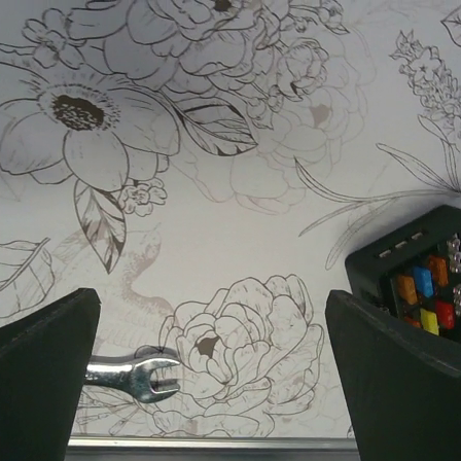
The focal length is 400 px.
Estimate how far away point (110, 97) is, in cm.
19.1
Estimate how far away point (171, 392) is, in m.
0.253
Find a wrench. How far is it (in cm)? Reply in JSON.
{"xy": [129, 376], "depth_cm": 23.8}
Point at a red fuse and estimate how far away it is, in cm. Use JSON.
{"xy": [445, 309], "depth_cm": 26.2}
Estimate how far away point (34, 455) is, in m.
0.100
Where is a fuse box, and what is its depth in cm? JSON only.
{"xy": [415, 272], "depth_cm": 24.9}
